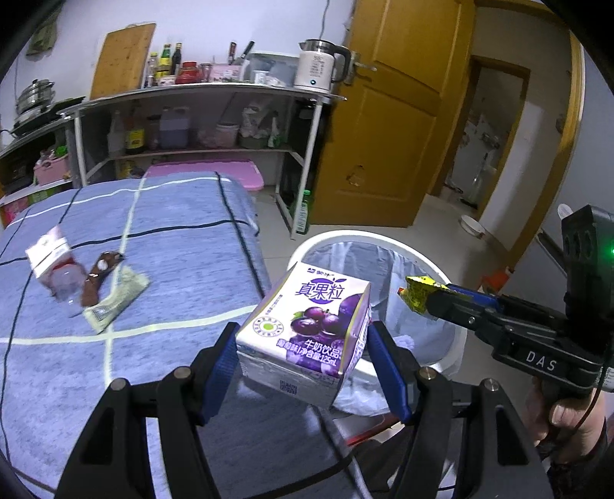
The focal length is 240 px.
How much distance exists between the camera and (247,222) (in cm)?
34.0

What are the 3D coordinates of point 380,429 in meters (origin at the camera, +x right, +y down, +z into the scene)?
(0.147, 0.315, 0.352)

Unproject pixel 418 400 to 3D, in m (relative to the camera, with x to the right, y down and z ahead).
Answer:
(0.039, 0.046, 0.064)

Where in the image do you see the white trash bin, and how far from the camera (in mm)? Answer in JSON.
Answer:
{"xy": [457, 346], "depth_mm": 213}

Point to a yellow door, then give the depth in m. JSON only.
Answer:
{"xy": [392, 115], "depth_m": 0.992}

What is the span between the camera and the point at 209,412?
65 mm

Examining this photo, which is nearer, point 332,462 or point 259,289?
point 332,462

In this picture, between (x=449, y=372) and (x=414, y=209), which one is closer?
(x=449, y=372)

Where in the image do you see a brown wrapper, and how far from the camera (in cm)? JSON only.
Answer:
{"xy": [100, 269], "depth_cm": 18.3}

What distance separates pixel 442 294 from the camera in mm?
142

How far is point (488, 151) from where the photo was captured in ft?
7.523

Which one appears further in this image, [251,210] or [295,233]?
[295,233]

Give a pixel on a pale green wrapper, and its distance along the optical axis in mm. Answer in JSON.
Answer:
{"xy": [119, 299], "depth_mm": 171}

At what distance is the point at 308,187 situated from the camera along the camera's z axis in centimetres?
119.3

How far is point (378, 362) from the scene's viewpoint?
95mm

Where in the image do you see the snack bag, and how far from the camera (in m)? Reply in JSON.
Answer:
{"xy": [416, 292], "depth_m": 0.164}

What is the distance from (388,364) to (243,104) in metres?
1.348

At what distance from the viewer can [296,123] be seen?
1103 mm

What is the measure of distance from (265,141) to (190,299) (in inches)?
42.95

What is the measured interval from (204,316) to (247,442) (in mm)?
116

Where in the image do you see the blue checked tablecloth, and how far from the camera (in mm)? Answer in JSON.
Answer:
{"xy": [173, 250], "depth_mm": 250}

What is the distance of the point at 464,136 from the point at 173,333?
3.246 metres

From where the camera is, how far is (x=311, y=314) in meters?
0.115
